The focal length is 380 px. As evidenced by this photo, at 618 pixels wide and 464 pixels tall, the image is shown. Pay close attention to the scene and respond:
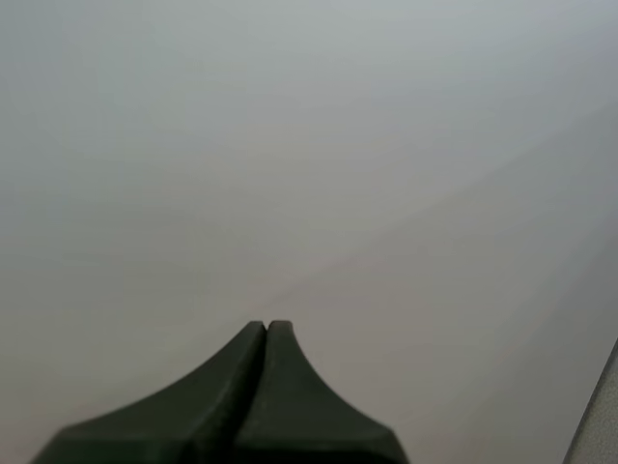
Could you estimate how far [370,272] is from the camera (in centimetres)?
38.6

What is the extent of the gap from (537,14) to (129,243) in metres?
0.422

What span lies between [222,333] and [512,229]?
321mm

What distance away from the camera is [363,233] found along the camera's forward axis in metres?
0.371

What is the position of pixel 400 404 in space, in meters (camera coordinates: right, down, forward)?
(0.107, 0.203, 0.449)

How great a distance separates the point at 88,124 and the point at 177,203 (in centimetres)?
10.1

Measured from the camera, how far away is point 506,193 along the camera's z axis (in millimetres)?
365

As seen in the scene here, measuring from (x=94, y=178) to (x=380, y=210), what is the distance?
27.0cm

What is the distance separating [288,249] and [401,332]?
0.157 meters

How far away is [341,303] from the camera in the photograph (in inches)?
15.61

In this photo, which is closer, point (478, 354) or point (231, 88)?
point (231, 88)

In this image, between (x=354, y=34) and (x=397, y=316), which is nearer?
(x=354, y=34)

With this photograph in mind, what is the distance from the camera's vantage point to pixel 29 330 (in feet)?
1.284

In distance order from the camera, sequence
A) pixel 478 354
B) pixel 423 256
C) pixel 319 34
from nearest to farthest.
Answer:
pixel 319 34, pixel 423 256, pixel 478 354

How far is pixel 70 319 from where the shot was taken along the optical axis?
0.390 m

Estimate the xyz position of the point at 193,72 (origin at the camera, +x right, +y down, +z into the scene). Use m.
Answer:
(-0.100, -0.139, 0.317)

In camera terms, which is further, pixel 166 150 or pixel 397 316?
pixel 397 316

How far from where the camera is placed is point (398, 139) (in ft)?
1.127

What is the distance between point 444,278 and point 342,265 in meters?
0.110

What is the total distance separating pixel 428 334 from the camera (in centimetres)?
41.5

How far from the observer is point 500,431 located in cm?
47.2

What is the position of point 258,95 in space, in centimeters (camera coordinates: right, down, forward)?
(-4.6, -12.3, 32.6)

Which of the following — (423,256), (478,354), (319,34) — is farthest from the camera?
(478,354)
